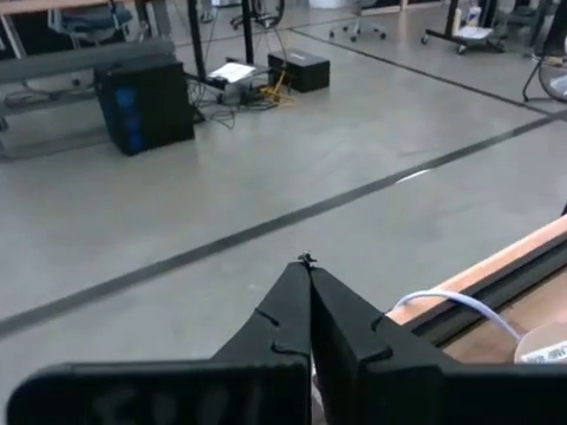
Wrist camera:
> How far back from the lens is the spot at pixel column 440, row 109?
2.63 m
> Distance from the spot at pixel column 209, row 151 to the spot at pixel column 341, row 149?
0.77 m
> What's the camera's distance to the spot at pixel column 352, row 150?
2.20 m
